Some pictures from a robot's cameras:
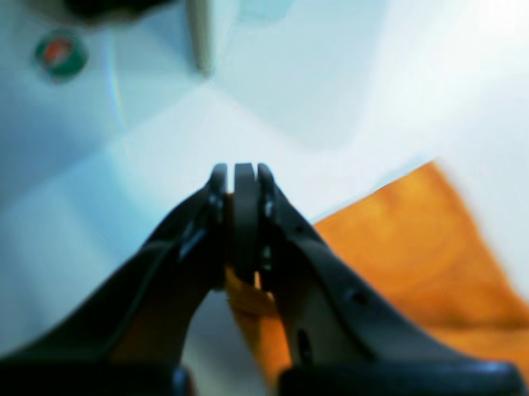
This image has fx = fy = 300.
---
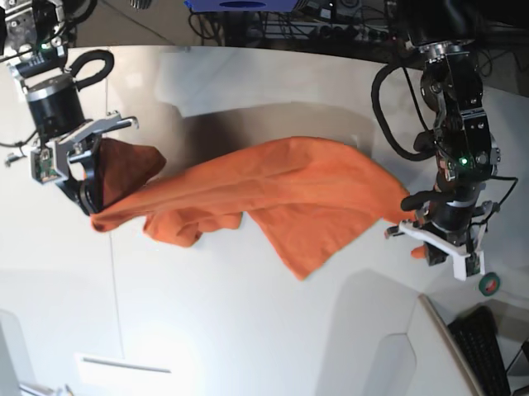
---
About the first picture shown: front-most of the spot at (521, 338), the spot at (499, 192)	spot at (521, 338)
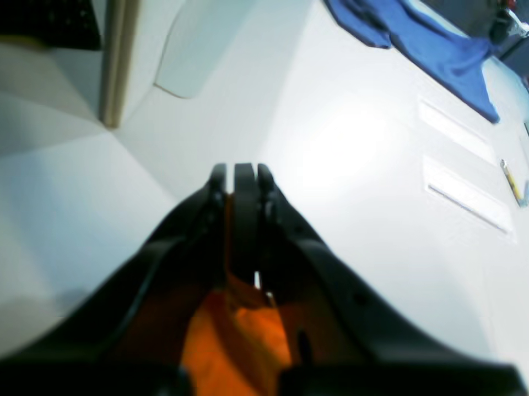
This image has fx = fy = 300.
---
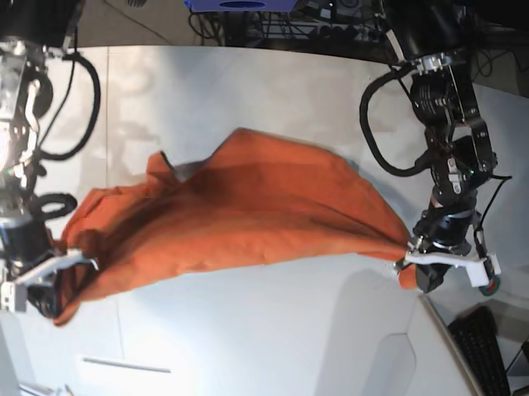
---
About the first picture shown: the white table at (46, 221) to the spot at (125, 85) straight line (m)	0.184
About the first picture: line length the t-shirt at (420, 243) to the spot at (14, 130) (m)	0.464
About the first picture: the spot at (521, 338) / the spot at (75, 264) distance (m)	0.406
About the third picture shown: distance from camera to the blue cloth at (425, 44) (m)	0.869
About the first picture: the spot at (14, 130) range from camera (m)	0.332
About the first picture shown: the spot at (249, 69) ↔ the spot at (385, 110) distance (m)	0.165
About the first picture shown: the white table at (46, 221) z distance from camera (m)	0.297
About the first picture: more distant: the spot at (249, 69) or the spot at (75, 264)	spot at (249, 69)
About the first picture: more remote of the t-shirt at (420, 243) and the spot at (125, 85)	spot at (125, 85)
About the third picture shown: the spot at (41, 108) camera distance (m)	0.322
